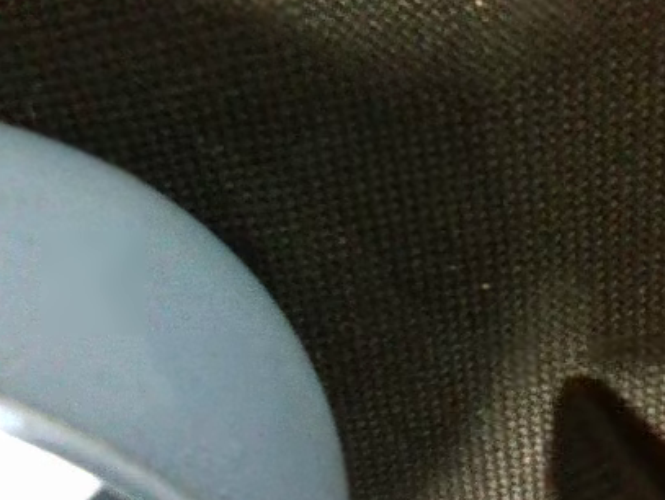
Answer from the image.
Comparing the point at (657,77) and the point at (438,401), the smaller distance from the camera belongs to the point at (657,77).
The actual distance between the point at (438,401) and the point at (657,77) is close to 2 in.
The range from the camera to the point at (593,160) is 5 in.
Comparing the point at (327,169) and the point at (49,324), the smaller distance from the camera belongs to the point at (49,324).
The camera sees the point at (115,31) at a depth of 4 in.
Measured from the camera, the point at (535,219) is 5 in away.
